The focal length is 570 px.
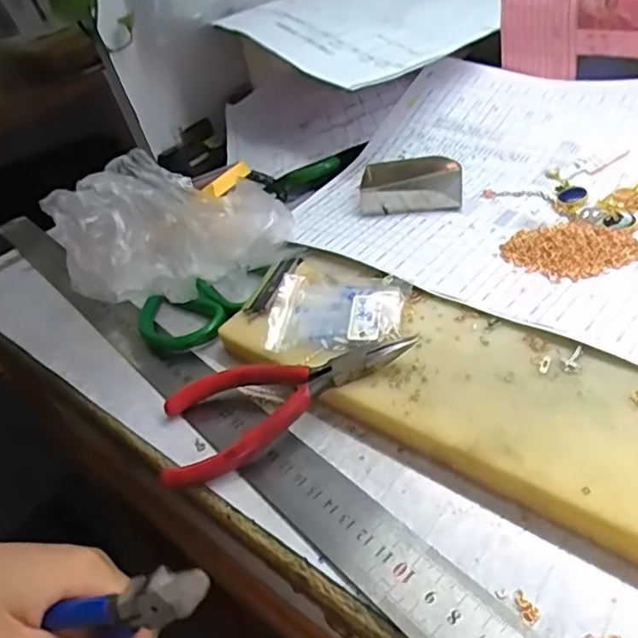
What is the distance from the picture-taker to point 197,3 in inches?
19.68

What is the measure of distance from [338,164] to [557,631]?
333mm

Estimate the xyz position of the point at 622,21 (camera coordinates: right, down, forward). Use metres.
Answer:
(0.186, -0.183, 0.345)

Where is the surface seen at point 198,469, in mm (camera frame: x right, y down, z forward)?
(-53, 66, 255)

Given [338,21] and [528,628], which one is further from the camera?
[338,21]

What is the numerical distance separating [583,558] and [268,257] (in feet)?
0.775

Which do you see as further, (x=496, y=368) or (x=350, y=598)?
(x=496, y=368)

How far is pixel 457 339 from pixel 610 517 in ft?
0.334

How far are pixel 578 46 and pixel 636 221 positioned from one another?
14.8 cm

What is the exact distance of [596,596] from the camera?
18.4 cm

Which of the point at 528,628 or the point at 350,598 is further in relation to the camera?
the point at 350,598

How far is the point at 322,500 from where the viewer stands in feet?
0.769

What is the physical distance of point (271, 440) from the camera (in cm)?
25.6

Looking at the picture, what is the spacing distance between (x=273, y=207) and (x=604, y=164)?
0.659 ft

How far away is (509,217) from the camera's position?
0.324m

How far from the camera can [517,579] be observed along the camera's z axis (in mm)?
194

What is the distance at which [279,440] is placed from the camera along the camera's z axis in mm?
261

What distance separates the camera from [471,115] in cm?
40.5

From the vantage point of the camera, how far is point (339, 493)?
0.235 metres

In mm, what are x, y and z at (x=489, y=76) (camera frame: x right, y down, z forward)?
(126, -179, 417)

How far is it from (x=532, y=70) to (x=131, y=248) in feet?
1.000

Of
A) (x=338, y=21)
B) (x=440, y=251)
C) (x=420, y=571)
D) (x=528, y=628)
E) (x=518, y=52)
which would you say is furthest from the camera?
(x=338, y=21)

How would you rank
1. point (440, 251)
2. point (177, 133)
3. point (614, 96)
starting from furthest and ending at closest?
1. point (177, 133)
2. point (614, 96)
3. point (440, 251)
